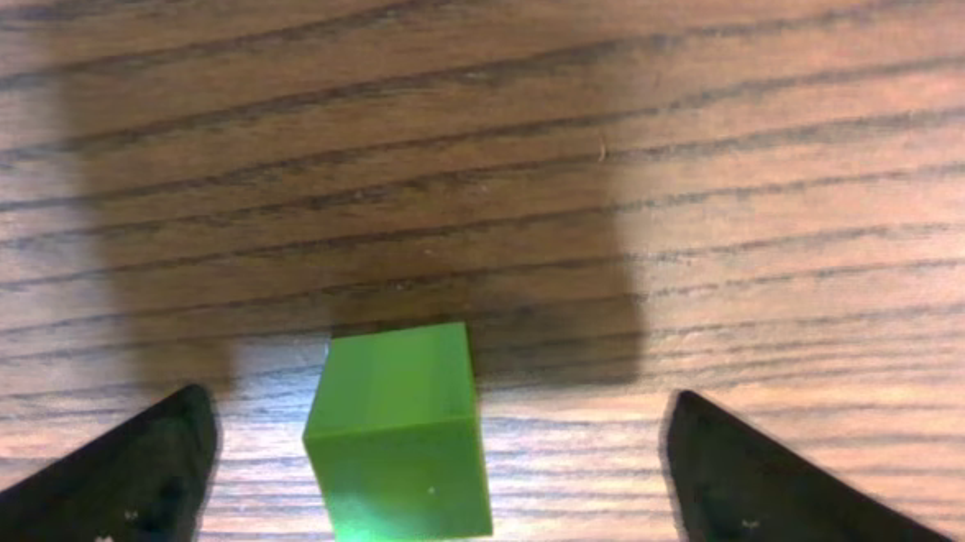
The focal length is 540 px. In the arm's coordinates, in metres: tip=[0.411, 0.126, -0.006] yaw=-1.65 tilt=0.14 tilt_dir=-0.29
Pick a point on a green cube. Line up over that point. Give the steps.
Green cube: pixel (394, 449)
Spot straight below the gripper: (439, 416)
Offset right in the picture ~ -0.008 m
Offset up in the picture ~ 0.006 m, ignoring height (the point only appears below the landing spot because of the viewpoint)
Picture right, in the arm's axes = (cos(yaw), sin(yaw)) = (cos(-1.65), sin(-1.65)) = (-0.079, -0.997)
Picture up, in the arm's axes = (-sin(yaw), cos(yaw)) = (0.997, -0.079)
Move = offset right * picture right + offset up * picture up = -0.008 * (-0.079, -0.997) + 0.006 * (0.997, -0.079) = (0.007, 0.008) m
New position = tip + move = (0.411, 0.126) + (0.007, 0.008) = (0.418, 0.134) m
Length of the move = sqrt(0.007**2 + 0.008**2) = 0.011 m
Lined up to begin with (within 0.02 m)? 0.011 < 0.02, so yes
